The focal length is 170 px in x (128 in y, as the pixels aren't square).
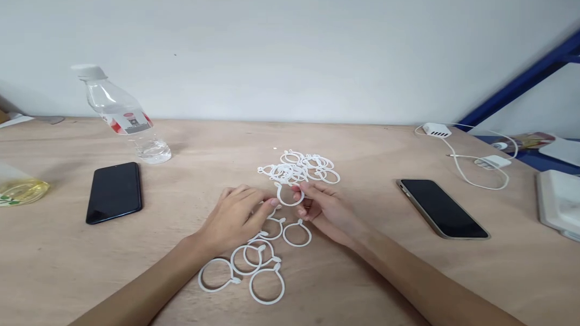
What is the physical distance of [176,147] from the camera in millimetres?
390

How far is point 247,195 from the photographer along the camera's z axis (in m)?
0.231

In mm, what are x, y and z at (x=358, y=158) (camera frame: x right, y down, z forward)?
(169, -14, 456)

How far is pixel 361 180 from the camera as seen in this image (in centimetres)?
39.0

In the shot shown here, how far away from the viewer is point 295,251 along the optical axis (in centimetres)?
24.0

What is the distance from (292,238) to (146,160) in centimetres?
37.3

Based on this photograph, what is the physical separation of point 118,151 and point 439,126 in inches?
37.49

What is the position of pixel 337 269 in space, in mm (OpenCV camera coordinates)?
(64, 192, 231)

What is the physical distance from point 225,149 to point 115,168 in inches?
11.19

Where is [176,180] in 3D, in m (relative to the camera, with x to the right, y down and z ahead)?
(-0.233, 0.047, 0.311)

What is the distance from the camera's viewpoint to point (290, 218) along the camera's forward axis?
11.02 inches

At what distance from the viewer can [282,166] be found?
0.352 m

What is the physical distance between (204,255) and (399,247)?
234mm

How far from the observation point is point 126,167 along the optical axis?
36.1cm

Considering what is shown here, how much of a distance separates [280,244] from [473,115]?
0.838 metres

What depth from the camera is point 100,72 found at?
0.206 meters

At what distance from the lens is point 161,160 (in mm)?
345

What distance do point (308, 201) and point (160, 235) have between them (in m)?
0.238
